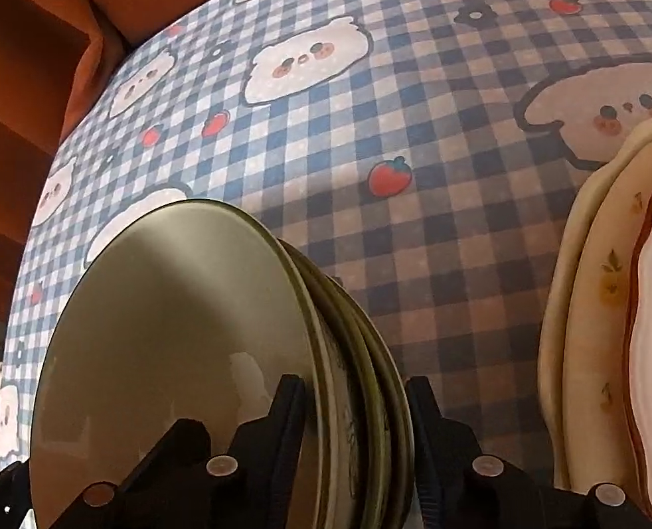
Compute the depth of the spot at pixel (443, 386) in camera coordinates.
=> 6.0 in
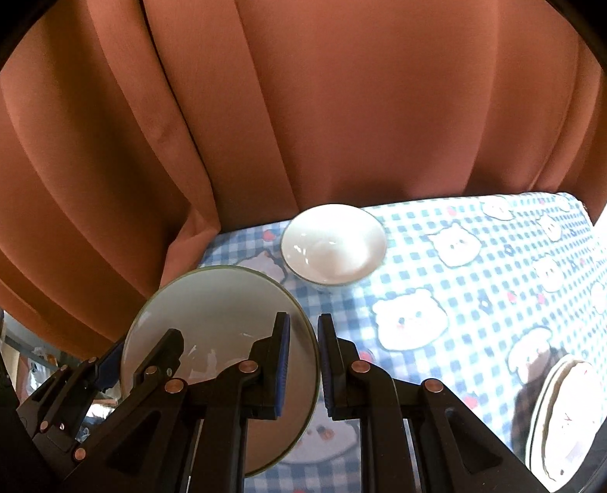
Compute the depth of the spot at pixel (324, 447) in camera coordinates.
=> 7.3 in
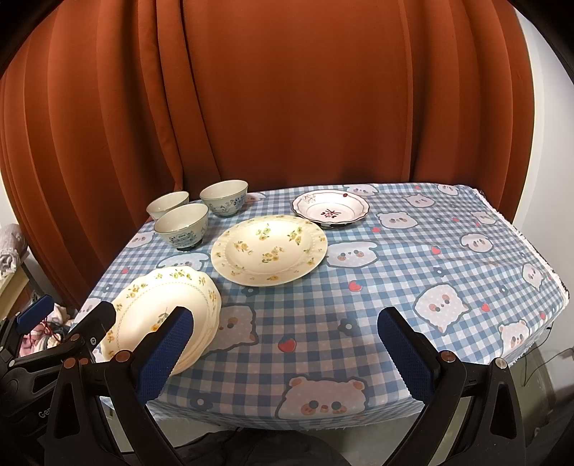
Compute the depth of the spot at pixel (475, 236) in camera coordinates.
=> 15.7 in
